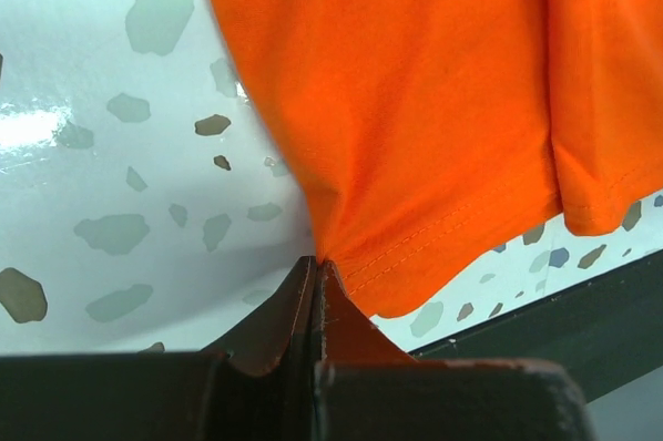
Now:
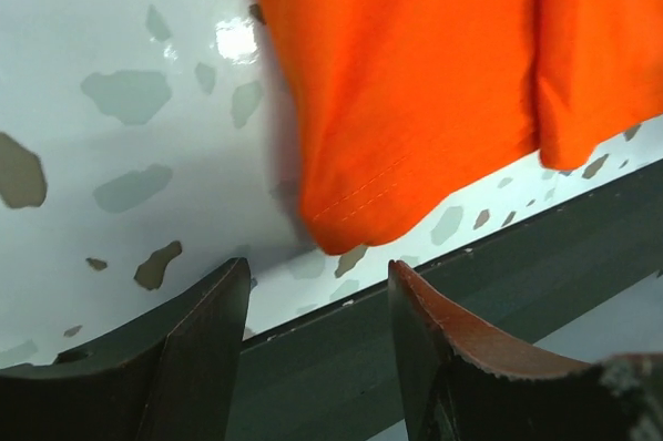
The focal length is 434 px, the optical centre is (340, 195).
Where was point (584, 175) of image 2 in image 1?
[580, 265]
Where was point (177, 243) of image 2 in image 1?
[160, 343]
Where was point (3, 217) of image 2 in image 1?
[12, 330]
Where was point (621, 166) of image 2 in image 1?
[624, 255]
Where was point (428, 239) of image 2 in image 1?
[408, 332]
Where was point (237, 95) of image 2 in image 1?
[208, 226]
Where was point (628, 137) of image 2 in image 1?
[627, 228]
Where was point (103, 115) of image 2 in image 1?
[92, 249]
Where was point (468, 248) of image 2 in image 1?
[451, 339]
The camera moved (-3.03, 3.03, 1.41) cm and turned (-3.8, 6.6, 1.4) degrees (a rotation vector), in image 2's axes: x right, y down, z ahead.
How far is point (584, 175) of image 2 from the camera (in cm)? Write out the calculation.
In image 1: (580, 265)
Lens distortion: small
Corrected for the turn = (580, 265) rotated by (3.8, -6.6, -1.4) degrees = (518, 228)
Shift in x = 518 − 584 = -66 px
Pixels from centre = 518 − 340 = 178 px
Depth = (focal length × move right − pixels from centre × move ahead) ÷ shift = (434 × (-3.03) − 178 × 1.41) ÷ (-66) = (-1315.02 − 250.98) ÷ (-66) = -1566 ÷ (-66) = 23.7 cm
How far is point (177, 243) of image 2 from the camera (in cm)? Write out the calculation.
In image 1: (160, 343)
Lens distortion: small
Corrected for the turn = (160, 343) rotated by (3.8, -6.6, -1.4) degrees = (106, 324)
Shift in y = 324 − 243 = 81 px
Pixels from centre = 324 − 195 = 129 px
Depth = (focal length × move down − pixels from centre × move ahead) ÷ shift = (434 × 3.03 − 129 × 1.41) ÷ 81 = (1315.02 − 181.89) ÷ 81 = 1133.13 ÷ 81 = 14.0 cm
